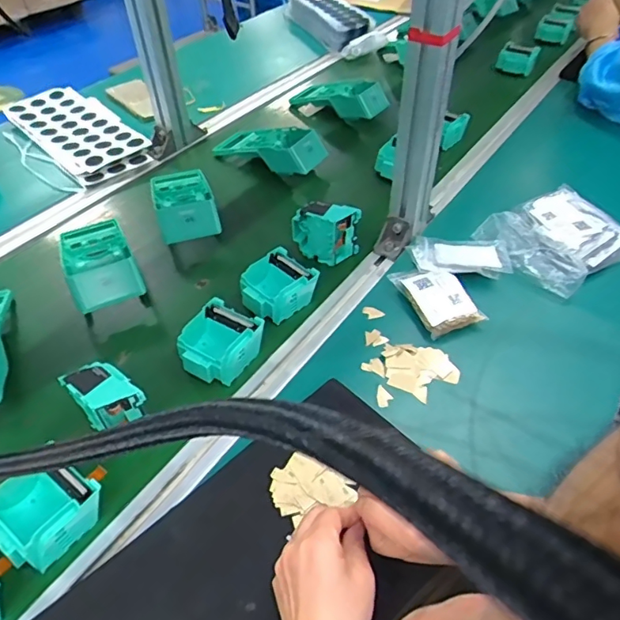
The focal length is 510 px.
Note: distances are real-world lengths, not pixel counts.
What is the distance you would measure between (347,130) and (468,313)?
1.668 ft

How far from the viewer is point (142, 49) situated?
781mm

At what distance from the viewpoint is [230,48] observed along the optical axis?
6.552 feet

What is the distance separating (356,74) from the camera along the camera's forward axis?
44.05 inches

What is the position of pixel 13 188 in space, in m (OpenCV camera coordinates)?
(-0.470, -0.192, 0.822)

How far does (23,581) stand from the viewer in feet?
1.359

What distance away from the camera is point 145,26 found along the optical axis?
751 millimetres

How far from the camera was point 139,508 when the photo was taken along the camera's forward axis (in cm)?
45.5

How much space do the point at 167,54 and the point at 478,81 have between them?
702 millimetres

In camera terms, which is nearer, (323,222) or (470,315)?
(470,315)

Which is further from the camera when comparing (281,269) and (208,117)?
(208,117)

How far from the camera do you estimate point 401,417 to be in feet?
1.676

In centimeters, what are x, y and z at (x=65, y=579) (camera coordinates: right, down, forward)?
(-19.8, 21.8, 41.2)

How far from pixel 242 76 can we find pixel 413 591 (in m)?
2.097

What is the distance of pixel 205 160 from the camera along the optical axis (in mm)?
888

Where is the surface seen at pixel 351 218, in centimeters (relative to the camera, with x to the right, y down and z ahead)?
(5.3, -11.6, 64.3)

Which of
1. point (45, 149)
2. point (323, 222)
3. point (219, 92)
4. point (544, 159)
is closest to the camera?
point (323, 222)

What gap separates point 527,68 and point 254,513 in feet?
3.406

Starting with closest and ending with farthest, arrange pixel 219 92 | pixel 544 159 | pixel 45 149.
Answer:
pixel 45 149 < pixel 544 159 < pixel 219 92

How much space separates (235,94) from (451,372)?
1890 mm

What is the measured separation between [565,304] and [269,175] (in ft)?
1.603

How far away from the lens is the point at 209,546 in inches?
16.61

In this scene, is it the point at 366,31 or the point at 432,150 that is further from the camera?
the point at 366,31
